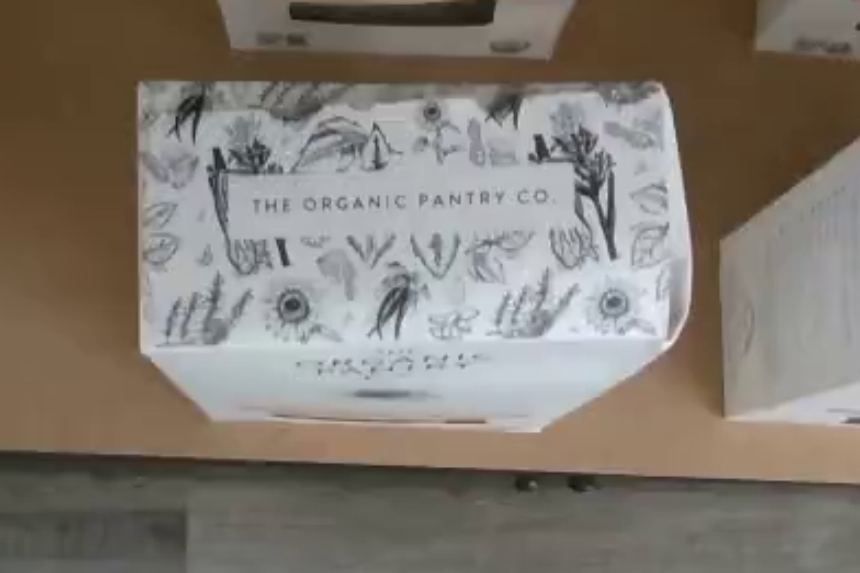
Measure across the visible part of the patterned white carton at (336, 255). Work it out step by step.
Actual span ≈ 12.2 cm
Opposite edges: (140, 254), (688, 257)
Span in the image = √((688 − 140)² + (257 − 254)²) = 548 px
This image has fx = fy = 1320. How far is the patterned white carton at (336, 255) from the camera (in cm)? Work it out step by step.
Distance from the camera = focal length × actual span ÷ span in the image = 1320 × 12.2 ÷ 548 = 29.4 cm
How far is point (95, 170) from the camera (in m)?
0.50
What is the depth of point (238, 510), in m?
0.55
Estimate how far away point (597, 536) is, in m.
0.54
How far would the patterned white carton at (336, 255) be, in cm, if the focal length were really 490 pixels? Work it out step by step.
Distance from the camera = focal length × actual span ÷ span in the image = 490 × 12.2 ÷ 548 = 10.9 cm
